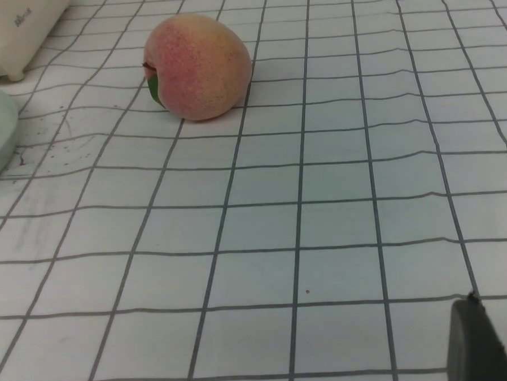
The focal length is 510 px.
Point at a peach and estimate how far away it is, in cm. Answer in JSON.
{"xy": [197, 61], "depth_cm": 36.0}
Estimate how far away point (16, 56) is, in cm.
45.1
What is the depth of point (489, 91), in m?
0.41
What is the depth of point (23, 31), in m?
0.46
